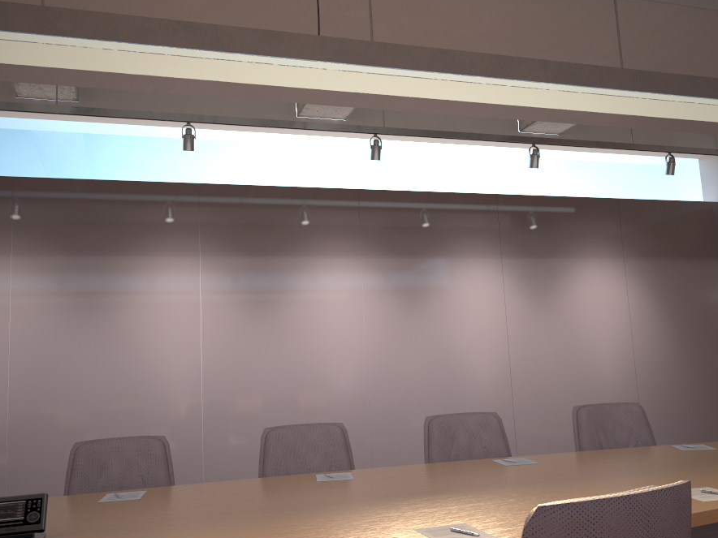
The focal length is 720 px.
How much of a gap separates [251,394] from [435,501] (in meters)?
4.18

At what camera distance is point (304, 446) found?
4011 mm

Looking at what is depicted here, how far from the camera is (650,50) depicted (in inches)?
173

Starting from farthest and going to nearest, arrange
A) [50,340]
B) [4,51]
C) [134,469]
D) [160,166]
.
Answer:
[160,166]
[50,340]
[134,469]
[4,51]

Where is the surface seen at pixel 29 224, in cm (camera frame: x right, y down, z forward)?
(-282, -38, 623)

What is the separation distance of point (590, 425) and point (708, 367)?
4.59 metres

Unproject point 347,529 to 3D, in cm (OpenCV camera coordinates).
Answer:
(-4, 80, 223)

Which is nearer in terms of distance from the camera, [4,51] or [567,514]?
[567,514]

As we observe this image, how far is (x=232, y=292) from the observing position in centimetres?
667

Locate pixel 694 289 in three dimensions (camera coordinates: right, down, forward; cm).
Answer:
(390, 24, 829)

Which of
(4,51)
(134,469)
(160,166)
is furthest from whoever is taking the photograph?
(160,166)

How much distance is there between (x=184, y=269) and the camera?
21.5 ft

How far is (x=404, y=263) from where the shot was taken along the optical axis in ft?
23.7

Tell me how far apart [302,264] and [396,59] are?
4.15 metres

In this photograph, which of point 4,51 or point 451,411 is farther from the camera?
point 451,411

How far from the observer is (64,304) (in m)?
6.22

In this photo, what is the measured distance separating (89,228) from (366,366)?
2820 mm

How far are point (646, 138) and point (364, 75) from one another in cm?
653

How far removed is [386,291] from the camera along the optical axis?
7.13 metres

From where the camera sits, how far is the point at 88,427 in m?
6.13

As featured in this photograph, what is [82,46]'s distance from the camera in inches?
99.5

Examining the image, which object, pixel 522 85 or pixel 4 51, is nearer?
pixel 4 51

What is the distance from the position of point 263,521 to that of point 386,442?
458 centimetres
